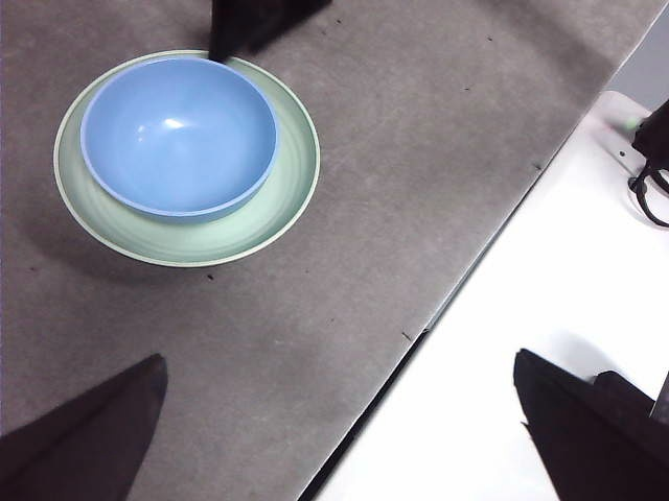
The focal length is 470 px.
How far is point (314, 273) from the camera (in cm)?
38.0
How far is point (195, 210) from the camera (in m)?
0.377
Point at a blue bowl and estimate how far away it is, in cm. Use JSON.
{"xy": [180, 133], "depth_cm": 40.3}
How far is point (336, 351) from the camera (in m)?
0.358
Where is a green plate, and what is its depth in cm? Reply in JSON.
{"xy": [233, 237], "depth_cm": 37.1}
